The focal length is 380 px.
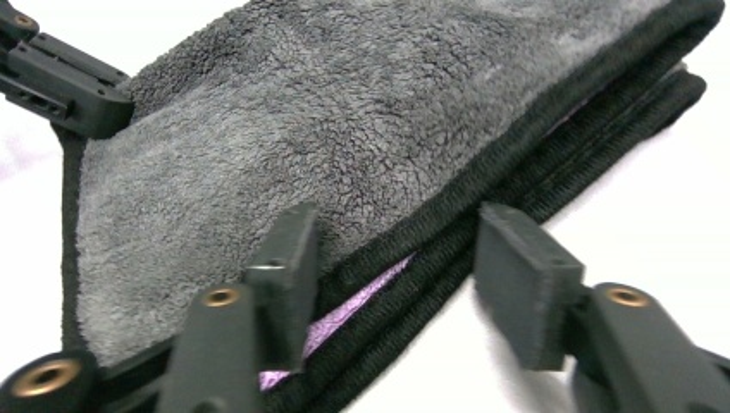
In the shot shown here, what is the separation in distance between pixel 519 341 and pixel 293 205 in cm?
5.9

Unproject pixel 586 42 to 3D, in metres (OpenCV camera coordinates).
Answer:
(0.061, -0.045, 0.103)

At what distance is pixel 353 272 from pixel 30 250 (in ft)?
0.505

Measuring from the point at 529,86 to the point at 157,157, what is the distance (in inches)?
5.00

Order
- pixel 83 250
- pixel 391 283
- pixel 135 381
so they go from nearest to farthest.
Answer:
pixel 135 381, pixel 391 283, pixel 83 250

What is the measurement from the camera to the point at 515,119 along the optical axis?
90 mm

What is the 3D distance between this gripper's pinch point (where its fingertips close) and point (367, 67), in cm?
4.9

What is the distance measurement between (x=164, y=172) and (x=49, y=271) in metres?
0.067

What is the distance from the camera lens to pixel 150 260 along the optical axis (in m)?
0.098

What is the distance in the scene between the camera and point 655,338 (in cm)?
5.3

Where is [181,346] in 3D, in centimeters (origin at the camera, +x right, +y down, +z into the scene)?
(-2.6, 2.0, 5.4)

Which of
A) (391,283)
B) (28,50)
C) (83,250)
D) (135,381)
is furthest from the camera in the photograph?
(28,50)

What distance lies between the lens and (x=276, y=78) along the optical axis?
140 millimetres

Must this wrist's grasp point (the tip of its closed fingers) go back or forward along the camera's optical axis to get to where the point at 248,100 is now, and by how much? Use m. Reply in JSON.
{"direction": "forward", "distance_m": 0.026}

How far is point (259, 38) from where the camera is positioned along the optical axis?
152 mm

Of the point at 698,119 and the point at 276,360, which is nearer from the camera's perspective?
the point at 276,360

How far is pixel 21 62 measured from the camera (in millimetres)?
136

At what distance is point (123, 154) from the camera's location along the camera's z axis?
14.6 centimetres

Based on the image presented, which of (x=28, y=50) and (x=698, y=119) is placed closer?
(x=698, y=119)

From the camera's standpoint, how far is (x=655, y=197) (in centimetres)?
10.9

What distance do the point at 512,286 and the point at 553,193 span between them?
3.5 cm

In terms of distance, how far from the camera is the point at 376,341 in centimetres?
8.6

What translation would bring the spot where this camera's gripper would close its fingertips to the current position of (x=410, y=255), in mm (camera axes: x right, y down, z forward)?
(2, 5, -24)

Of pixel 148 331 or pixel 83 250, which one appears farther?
pixel 83 250

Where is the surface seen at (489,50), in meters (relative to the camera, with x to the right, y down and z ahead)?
(0.037, -0.046, 0.111)

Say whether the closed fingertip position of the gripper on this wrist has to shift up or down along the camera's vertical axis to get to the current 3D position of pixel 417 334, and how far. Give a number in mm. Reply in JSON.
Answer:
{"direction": "down", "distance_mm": 25}
